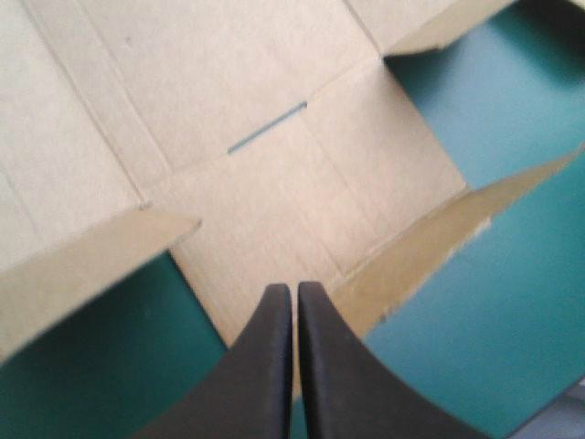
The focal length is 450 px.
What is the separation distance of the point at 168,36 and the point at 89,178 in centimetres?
10.1

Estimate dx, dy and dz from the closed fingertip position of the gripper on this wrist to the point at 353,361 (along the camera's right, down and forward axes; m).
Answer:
(0.010, -0.003, -0.041)

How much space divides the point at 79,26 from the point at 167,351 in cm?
20.2

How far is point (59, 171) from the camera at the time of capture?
26.4 cm

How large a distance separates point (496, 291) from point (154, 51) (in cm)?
25.8

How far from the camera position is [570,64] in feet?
1.029

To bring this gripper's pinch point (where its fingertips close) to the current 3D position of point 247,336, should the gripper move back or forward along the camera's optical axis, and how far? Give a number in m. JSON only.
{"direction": "back", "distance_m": 0.031}

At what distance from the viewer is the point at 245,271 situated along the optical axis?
0.871 ft

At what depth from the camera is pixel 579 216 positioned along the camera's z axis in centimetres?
29.6

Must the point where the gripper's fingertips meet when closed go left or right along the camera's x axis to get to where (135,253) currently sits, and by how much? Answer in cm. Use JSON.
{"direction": "left", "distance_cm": 6.7}

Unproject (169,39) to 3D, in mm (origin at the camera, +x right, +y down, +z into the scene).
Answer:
(-74, -98, 283)

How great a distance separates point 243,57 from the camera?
287 mm

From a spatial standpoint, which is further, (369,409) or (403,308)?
(403,308)

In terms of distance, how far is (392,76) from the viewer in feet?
0.973

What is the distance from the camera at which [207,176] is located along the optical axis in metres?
0.272

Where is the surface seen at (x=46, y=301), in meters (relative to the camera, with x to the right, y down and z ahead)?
(-0.096, 0.042, 0.181)

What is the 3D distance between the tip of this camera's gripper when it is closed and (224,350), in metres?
0.153

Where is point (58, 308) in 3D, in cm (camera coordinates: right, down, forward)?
(-8.6, 4.2, 17.0)

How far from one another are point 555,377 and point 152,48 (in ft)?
1.043

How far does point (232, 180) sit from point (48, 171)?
10.5 centimetres

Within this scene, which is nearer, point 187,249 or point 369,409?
point 369,409

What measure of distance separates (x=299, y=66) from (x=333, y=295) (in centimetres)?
14.5

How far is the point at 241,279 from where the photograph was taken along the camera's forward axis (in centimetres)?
26.4

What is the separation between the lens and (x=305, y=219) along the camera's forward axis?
27.4 centimetres
